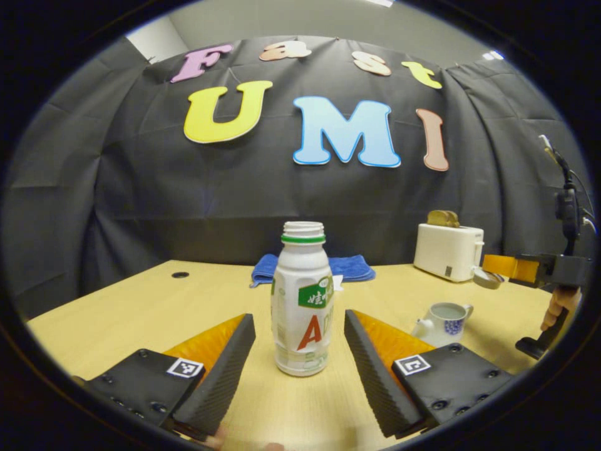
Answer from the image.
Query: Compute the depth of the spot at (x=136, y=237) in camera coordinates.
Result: 66.9 cm.
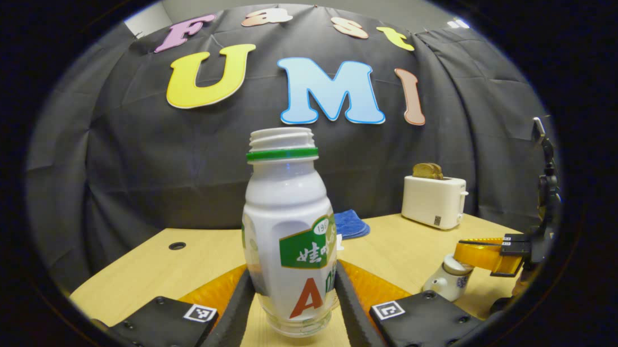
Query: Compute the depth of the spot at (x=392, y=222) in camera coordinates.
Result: 55.0 cm.
